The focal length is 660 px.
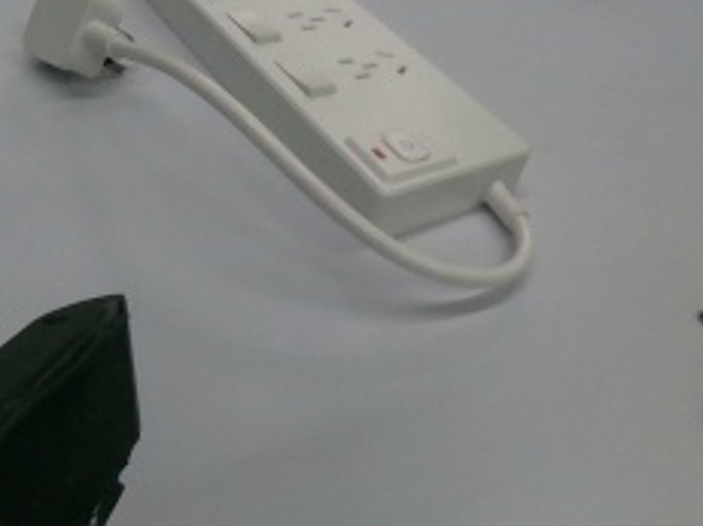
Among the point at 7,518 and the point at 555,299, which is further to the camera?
the point at 555,299

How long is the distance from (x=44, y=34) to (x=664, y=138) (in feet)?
1.054

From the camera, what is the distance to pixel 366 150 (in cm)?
25.3

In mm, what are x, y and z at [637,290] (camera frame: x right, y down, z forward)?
(119, 11, 274)

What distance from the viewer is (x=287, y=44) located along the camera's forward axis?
30.3cm

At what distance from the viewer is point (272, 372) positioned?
0.206 metres

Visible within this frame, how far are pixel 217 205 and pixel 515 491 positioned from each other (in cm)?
14.7

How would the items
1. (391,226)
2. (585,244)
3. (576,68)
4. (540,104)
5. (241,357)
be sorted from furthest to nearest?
(576,68), (540,104), (585,244), (391,226), (241,357)

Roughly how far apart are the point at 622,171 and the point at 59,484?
32.6 cm

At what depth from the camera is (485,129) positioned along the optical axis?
289 millimetres

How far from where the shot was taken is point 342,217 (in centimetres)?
21.9

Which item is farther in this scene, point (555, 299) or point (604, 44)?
point (604, 44)

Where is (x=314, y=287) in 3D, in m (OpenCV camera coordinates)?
(-0.013, 0.009, 0.235)

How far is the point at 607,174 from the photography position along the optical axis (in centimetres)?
33.4

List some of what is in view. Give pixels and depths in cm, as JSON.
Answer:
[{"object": "power strip", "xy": [333, 68], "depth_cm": 29.6}]

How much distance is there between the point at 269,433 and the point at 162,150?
0.135 meters

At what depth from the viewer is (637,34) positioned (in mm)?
477

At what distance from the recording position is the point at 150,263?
0.226m
